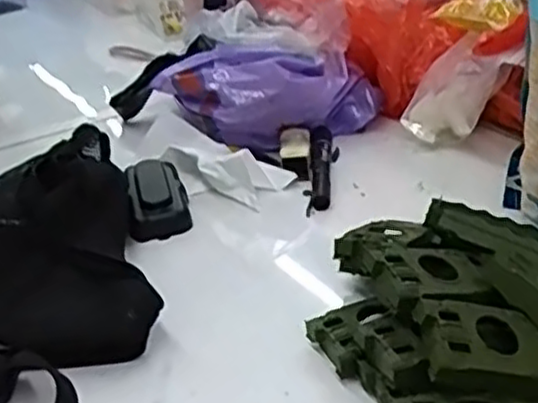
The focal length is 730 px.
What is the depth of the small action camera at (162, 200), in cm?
63.9
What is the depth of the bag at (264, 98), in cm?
72.8
